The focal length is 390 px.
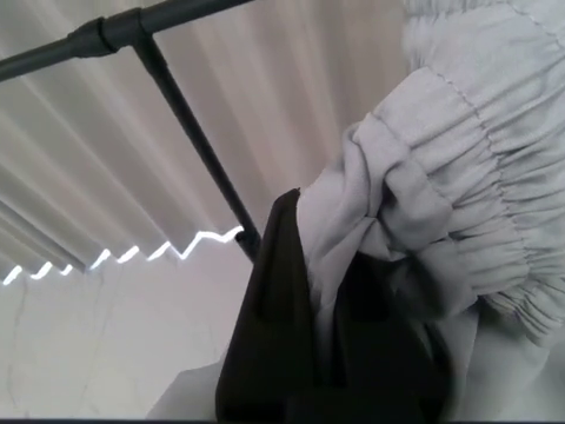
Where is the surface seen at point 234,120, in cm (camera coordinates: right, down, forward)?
(-15.3, -29.1, 121.5)

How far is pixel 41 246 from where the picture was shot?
163.9 centimetres

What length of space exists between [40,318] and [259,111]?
1354 mm

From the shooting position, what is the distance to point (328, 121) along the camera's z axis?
121.5 cm

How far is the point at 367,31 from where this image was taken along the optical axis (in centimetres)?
100.0

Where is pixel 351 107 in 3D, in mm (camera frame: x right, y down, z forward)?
(210, -320, 1177)

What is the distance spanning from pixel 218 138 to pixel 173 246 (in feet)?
1.937

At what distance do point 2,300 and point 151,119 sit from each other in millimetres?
1329

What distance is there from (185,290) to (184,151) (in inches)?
22.50

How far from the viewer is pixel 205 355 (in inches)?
51.82

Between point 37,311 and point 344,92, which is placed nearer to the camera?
point 344,92

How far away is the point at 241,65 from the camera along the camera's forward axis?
1065 millimetres

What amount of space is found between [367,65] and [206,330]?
103.1cm

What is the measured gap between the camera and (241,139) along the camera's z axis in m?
1.270

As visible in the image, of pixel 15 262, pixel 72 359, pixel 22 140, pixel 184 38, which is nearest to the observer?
pixel 184 38

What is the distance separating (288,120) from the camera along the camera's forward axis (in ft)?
3.984

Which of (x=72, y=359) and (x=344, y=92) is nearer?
(x=344, y=92)

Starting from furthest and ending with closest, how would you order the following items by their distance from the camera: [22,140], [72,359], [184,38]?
[72,359] > [22,140] > [184,38]

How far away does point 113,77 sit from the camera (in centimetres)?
107.1

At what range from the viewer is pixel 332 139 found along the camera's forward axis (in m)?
1.271

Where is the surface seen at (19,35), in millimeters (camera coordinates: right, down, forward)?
(-683, -458, 966)

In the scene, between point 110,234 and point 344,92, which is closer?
point 344,92

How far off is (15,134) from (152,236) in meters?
0.627
